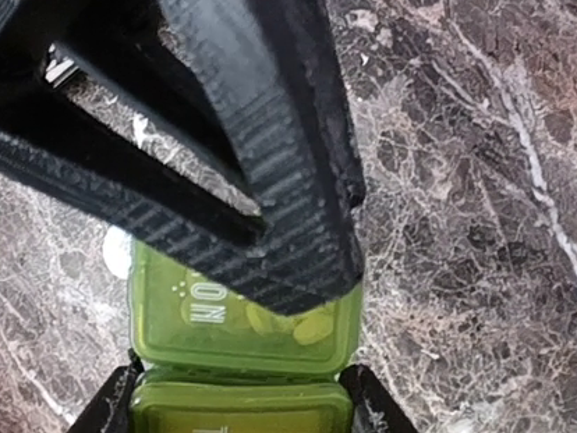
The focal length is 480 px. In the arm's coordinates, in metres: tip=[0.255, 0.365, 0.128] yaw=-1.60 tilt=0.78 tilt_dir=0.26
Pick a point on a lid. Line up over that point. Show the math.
Lid: pixel (188, 320)
Where the gripper would land: (241, 389)
Error right in the picture ≈ -0.004 m
Error up in the picture ≈ 0.016 m
Picture right, in the arm's axes = (cos(yaw), sin(yaw)) = (cos(-1.60), sin(-1.60)) = (-0.029, -1.000)
Picture up, in the arm's axes = (-sin(yaw), cos(yaw)) = (1.000, -0.029)
Move = error right × picture right + error up × picture up = -0.004 × (-0.029, -1.000) + 0.016 × (1.000, -0.029) = (0.016, 0.004) m
New position = tip + move = (0.255, 0.365) + (0.016, 0.004) = (0.271, 0.369) m
Length of the move = √(0.016² + 0.004²) = 0.016 m
Already lined up (within 0.02 m)? 0.016 < 0.02, so yes
